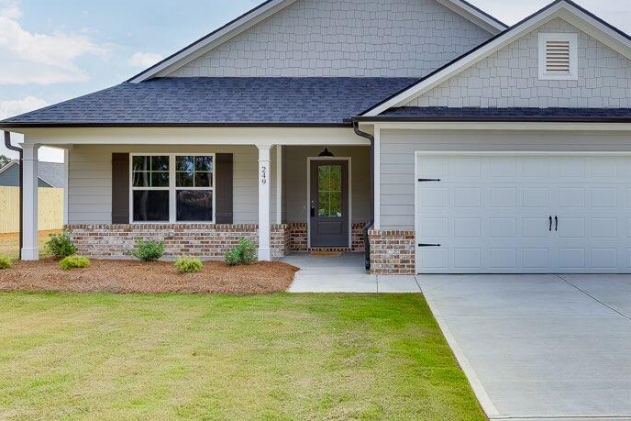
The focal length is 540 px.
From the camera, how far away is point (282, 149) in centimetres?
1404

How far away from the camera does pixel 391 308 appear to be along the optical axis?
8009 millimetres

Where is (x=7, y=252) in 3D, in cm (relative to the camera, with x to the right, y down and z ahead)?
(-891, 119, 1704)

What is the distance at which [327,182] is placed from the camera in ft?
47.9

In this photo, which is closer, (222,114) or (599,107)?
(599,107)

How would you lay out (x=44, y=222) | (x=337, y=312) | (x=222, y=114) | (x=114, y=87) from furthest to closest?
(x=44, y=222), (x=114, y=87), (x=222, y=114), (x=337, y=312)

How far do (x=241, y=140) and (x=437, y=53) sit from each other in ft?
19.8

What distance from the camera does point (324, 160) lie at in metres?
14.5

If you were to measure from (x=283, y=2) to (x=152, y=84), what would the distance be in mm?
4100

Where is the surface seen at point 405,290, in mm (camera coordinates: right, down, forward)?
(1566, 1374, 9349)

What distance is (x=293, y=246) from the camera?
14.7 meters

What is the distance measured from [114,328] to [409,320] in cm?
380

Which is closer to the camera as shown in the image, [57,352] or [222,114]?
[57,352]

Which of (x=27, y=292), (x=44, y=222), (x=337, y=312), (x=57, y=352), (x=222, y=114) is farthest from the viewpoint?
(x=44, y=222)

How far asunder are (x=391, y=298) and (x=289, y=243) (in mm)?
6183

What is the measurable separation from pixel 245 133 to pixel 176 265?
3.13m

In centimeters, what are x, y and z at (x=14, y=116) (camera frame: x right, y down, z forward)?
(-667, -211, 1285)

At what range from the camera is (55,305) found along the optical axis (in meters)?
8.90

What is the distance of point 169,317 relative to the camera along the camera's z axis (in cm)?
790

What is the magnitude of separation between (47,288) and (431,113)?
7.65 meters

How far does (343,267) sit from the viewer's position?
466 inches

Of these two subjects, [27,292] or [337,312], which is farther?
[27,292]

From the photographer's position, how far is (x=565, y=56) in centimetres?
1049
